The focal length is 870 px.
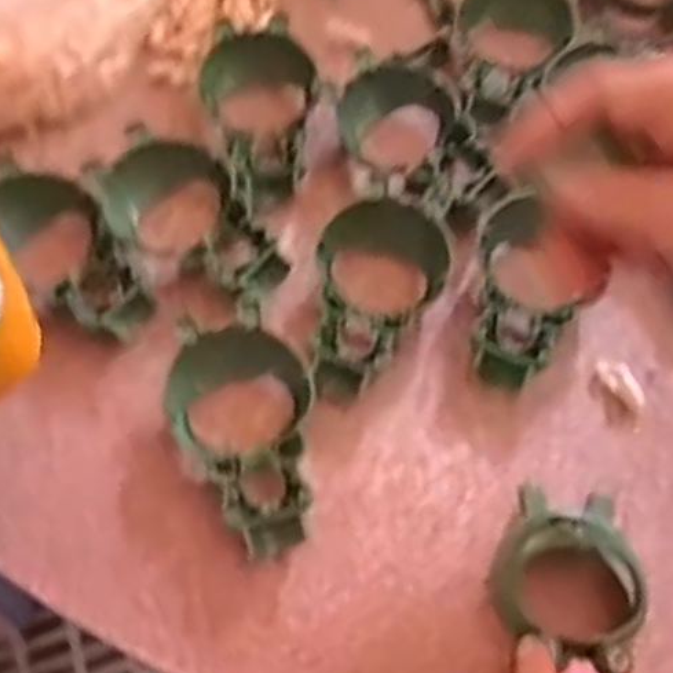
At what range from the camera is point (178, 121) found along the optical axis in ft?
1.45

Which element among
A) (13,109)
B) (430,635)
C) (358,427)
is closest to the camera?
(430,635)

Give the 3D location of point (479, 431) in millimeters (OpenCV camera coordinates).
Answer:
(62, 41, 378)

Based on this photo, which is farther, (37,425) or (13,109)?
(13,109)

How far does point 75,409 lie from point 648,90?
0.26 m

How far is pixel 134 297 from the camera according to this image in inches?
14.97

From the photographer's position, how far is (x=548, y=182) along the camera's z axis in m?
0.30

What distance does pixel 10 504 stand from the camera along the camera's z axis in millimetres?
356

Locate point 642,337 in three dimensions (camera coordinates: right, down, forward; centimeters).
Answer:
(14.1, 0.1, 40.5)

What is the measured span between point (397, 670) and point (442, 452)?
0.298 ft

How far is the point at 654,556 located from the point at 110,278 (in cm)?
26.2

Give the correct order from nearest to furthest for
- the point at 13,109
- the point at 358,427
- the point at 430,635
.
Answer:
the point at 430,635
the point at 358,427
the point at 13,109

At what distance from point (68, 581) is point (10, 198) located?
0.564ft

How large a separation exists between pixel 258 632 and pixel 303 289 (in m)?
0.15

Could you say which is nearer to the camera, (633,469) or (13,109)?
(633,469)

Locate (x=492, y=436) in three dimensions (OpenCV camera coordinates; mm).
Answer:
(67, 43, 377)

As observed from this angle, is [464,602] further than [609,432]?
No

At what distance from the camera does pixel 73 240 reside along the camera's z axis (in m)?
0.41

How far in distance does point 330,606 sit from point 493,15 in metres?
0.33

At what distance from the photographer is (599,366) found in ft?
1.28

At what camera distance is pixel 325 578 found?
13.70 inches

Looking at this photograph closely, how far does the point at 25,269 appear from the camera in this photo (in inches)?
15.62

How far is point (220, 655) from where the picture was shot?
0.34m
